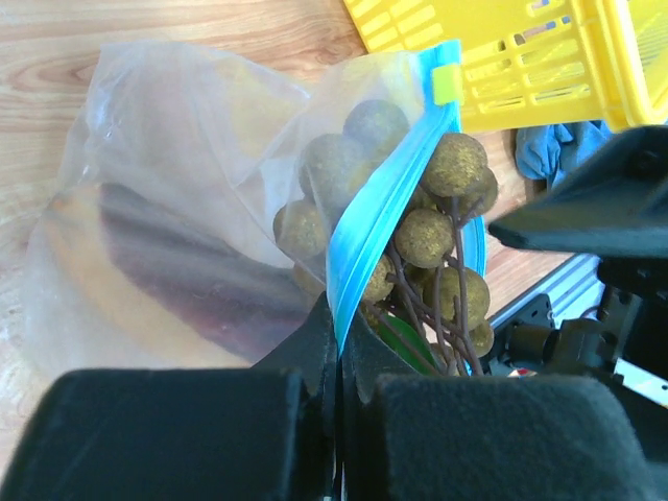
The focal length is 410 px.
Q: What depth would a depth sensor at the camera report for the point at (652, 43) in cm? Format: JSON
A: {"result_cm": 34.2}
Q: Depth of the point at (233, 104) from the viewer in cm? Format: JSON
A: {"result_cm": 34.5}
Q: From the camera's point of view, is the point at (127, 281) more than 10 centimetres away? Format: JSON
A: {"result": true}
